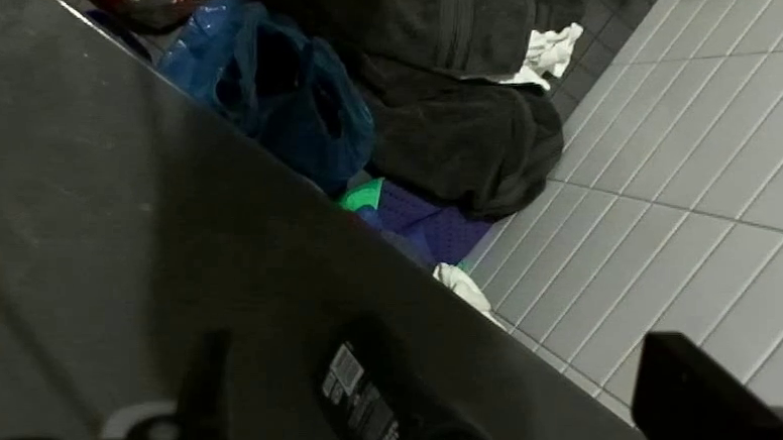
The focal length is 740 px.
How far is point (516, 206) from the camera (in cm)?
124.4
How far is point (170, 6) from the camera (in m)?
1.071
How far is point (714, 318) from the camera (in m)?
0.752
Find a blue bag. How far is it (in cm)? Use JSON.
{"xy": [300, 104], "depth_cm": 99.0}
